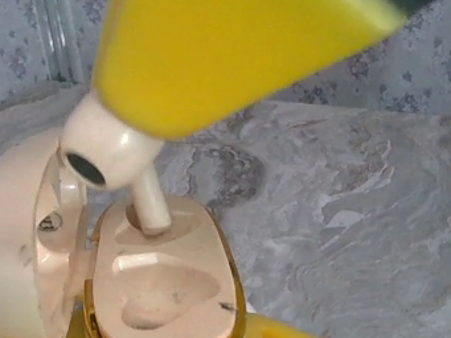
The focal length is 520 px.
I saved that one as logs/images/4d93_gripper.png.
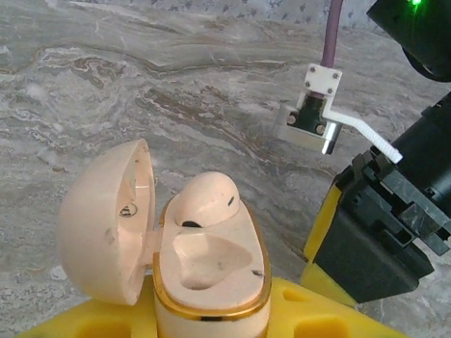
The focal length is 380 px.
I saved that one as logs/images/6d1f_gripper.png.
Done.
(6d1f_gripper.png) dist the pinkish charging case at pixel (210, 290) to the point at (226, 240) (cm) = 1.5
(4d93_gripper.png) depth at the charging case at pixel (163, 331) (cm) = 6.4
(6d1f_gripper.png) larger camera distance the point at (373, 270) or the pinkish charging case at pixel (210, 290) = point at (373, 270)
